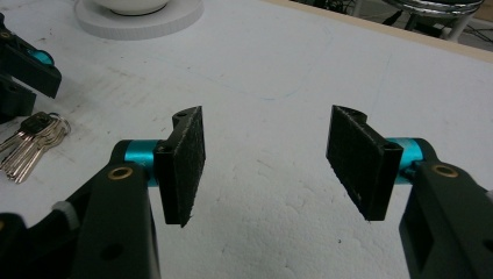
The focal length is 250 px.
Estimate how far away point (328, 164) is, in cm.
18.8
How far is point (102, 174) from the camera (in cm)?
7.4
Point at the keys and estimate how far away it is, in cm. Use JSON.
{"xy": [29, 144], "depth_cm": 18.7}
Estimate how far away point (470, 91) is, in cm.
24.8
